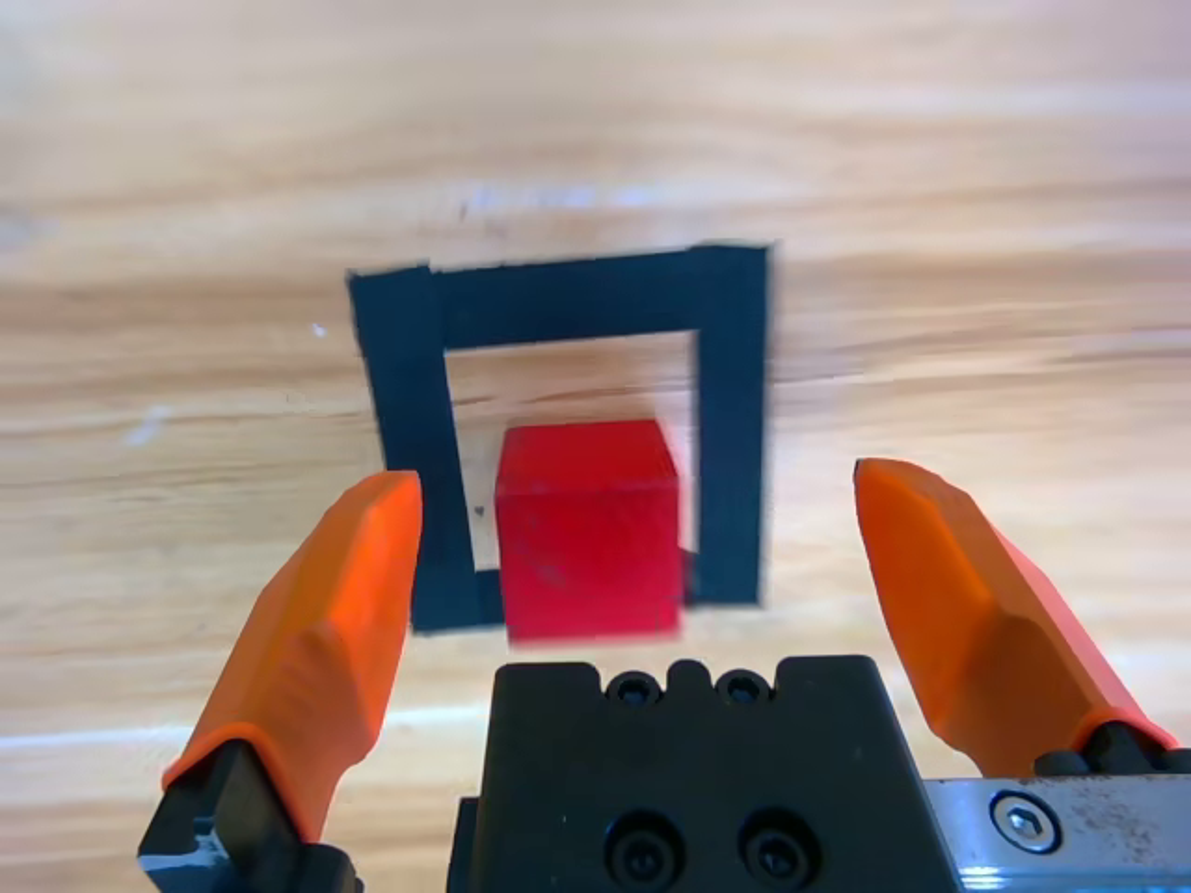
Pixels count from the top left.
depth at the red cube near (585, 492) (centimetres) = 15.3
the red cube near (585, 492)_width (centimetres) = 3.8
